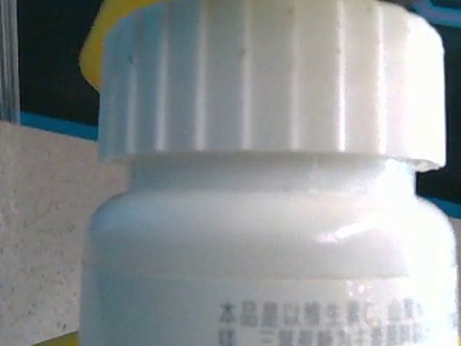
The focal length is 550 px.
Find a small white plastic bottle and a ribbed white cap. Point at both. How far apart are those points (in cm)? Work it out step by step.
Small white plastic bottle: at (267, 332), depth ≈ 4.5 cm
Ribbed white cap: at (264, 69), depth ≈ 4.9 cm
Difference in the image plane ≈ 2.2 cm
Depth difference = 4.9 - 4.5 = 0.4 cm
Total distance = √(difference in the image plane² + depth difference²) = √(2.2² + 0.4²) = 2.2 cm
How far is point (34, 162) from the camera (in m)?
0.61
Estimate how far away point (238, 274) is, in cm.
4.6
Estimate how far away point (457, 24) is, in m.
0.60
